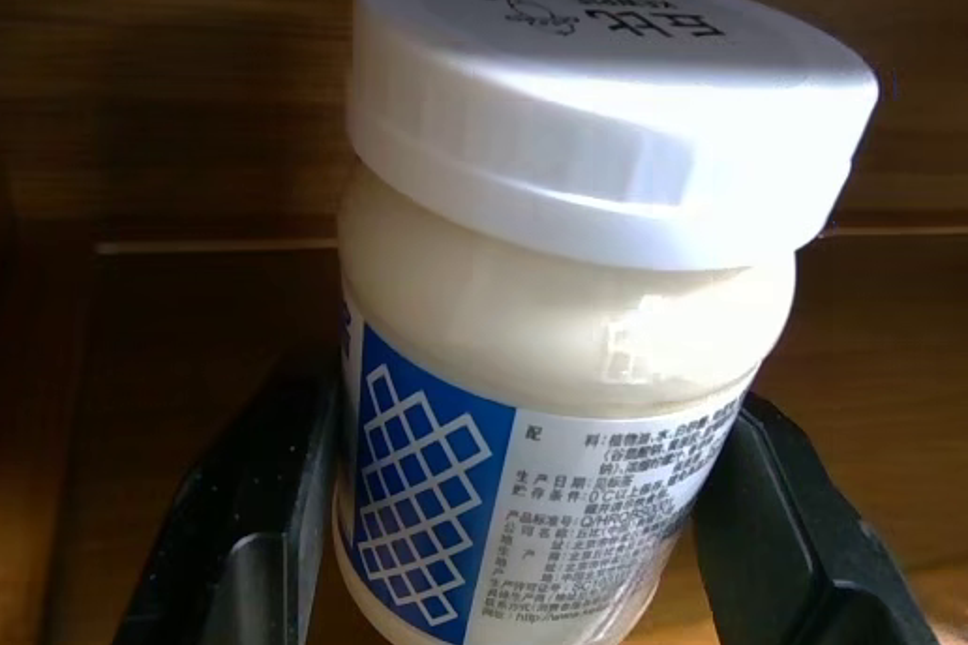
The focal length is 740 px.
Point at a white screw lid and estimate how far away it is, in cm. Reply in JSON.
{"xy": [595, 113], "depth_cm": 5.7}
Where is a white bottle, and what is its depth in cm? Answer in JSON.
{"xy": [605, 150], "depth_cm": 5.8}
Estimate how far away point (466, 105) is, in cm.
6.0
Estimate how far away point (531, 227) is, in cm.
6.2
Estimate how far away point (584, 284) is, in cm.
6.6
